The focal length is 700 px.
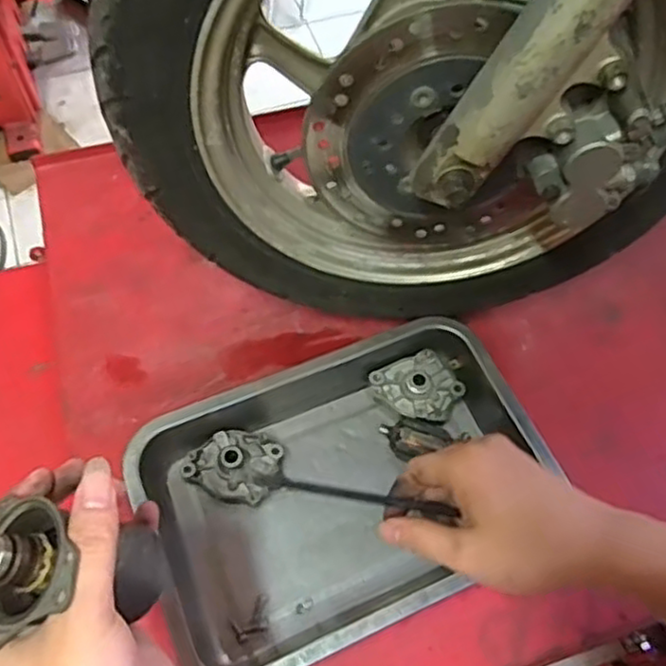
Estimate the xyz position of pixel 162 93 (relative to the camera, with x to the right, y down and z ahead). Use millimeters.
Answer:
(-106, -149, 434)

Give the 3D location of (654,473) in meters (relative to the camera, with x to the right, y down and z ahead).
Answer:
(0.276, 0.120, 0.595)

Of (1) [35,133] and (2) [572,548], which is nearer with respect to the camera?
(2) [572,548]

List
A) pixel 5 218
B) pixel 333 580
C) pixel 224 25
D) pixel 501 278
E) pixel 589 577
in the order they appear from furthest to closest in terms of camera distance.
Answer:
pixel 5 218, pixel 501 278, pixel 333 580, pixel 224 25, pixel 589 577

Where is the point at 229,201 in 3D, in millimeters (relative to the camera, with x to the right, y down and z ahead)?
(-76, -97, 512)

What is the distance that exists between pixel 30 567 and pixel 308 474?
0.291 metres

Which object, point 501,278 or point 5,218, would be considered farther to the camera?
point 5,218

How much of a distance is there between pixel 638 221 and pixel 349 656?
39.6 centimetres

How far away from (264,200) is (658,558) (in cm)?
35.4

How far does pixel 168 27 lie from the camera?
1.314 ft

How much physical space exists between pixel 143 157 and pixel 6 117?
80.8cm

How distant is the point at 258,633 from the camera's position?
1.694ft

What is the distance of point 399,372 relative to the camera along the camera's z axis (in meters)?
0.605

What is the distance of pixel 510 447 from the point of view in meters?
0.416

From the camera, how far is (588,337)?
0.643 meters

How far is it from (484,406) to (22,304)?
435 millimetres

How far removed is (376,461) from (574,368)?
0.204m

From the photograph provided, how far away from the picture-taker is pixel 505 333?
2.113 ft

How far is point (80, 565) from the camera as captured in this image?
30.2 centimetres

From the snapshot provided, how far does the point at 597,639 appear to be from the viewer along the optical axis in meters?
0.522

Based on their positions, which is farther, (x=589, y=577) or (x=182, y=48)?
(x=182, y=48)

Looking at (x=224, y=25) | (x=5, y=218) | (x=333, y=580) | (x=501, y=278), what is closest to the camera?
(x=224, y=25)

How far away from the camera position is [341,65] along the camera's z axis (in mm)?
413
